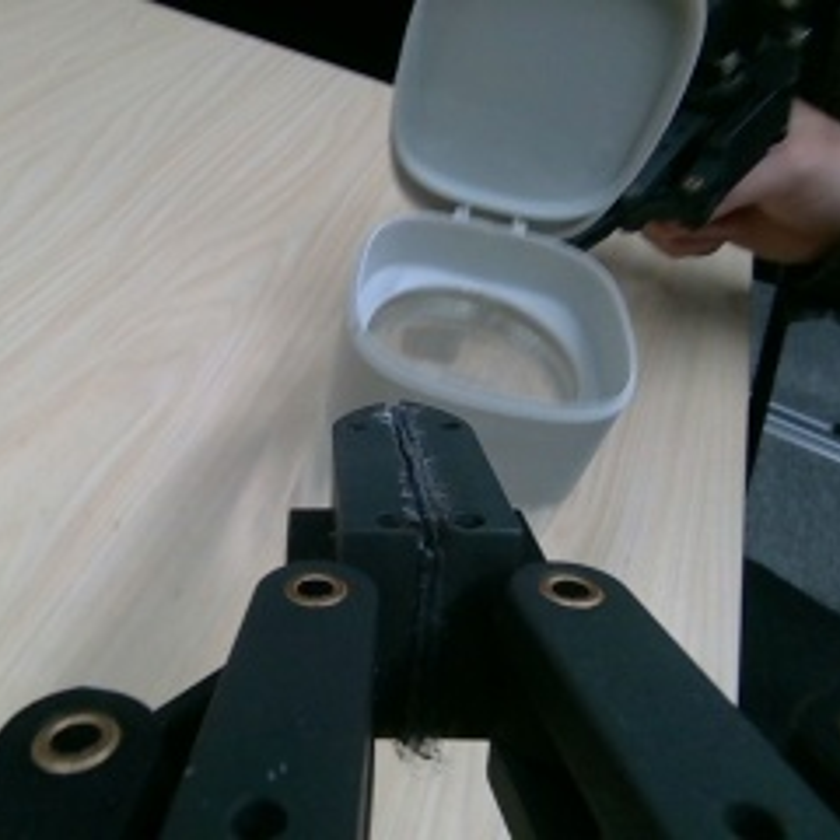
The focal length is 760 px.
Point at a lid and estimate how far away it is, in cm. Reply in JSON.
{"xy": [537, 78], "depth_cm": 20.7}
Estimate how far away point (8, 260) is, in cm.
33.6
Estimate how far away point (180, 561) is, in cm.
24.7
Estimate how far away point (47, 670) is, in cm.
21.7
